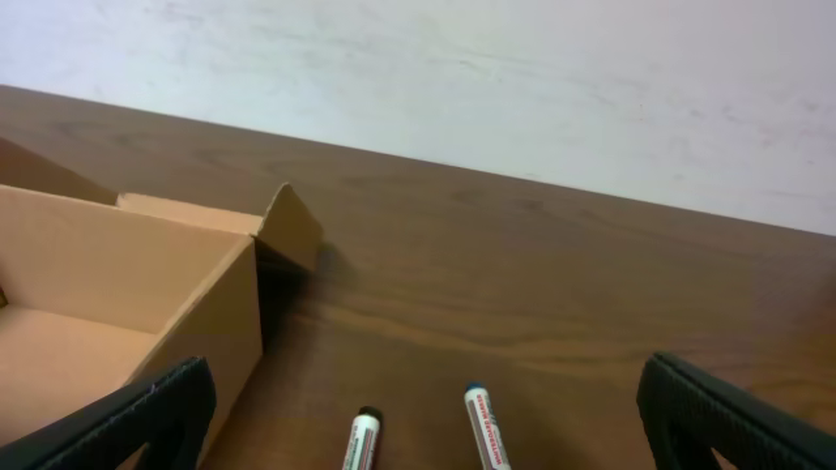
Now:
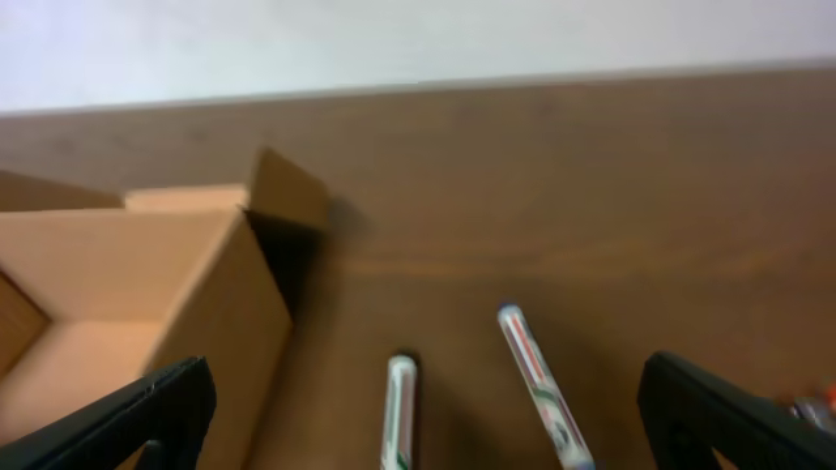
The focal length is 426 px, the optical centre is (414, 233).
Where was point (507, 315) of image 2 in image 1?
[474, 396]
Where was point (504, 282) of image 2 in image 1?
[475, 361]
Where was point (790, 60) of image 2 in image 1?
[745, 217]
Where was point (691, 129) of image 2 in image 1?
[658, 257]
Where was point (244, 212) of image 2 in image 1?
[254, 240]
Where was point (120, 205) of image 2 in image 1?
[114, 204]
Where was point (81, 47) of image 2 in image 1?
[114, 45]
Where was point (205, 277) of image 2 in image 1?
[207, 295]
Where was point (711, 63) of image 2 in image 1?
[681, 202]
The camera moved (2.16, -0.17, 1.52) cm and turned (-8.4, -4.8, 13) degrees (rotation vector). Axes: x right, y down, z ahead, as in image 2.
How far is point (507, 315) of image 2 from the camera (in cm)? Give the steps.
Match in image 1: (474, 396)
Lens distortion: small
Corrected for the turn = (474, 396) rotated by (8.4, 4.8, -13) degrees = (535, 310)
Disparity in x = 535 - 507 = 28 px
Pixels from centre = 535 - 414 = 121 px
Depth = (focal length * move right - pixels from centre * move ahead) / disparity = (426 * 2.16 - 121 * 1.52) / 28 = (920.16 - 183.92) / 28 = 736.24 / 28 = 26.3 cm
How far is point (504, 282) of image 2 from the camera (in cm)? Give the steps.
Match in image 1: (475, 361)
Lens distortion: small
Corrected for the turn = (475, 361) rotated by (8.4, 4.8, -13) degrees = (529, 277)
Disparity in x = 529 - 504 = 25 px
Pixels from centre = 529 - 414 = 115 px
Depth = (focal length * move right - pixels from centre * move ahead) / disparity = (426 * 2.16 - 115 * 1.52) / 25 = (920.16 - 174.8) / 25 = 745.36 / 25 = 29.8 cm
